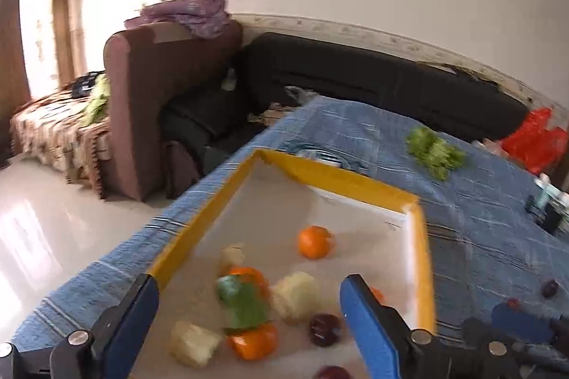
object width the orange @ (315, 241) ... 3.8 cm.
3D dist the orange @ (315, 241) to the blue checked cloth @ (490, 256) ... 27.3 cm.
